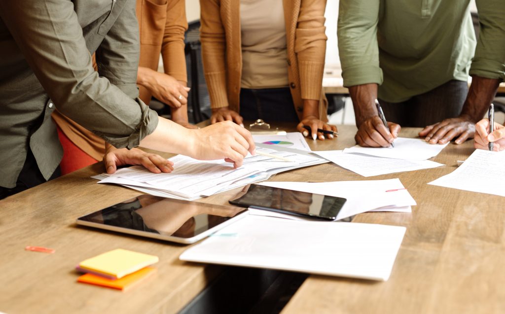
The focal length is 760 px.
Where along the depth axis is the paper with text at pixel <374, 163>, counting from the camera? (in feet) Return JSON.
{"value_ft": 4.8}
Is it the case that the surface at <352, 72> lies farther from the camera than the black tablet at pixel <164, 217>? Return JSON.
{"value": true}
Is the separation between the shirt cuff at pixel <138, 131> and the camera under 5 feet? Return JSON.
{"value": true}
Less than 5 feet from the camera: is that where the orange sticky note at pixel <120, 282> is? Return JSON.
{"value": true}
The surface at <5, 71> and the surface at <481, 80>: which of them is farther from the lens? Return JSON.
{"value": "surface at <481, 80>"}
